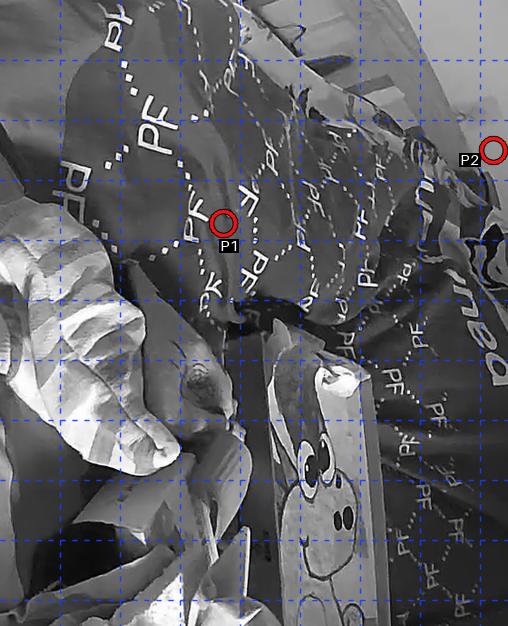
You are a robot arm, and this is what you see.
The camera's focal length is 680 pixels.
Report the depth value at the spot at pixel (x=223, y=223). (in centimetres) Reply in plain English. The distance from the camera to the spot at pixel (x=223, y=223) is 46.6 cm.
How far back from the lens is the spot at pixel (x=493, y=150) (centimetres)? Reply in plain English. Measured from the camera, the spot at pixel (x=493, y=150) is 138.8 cm away.
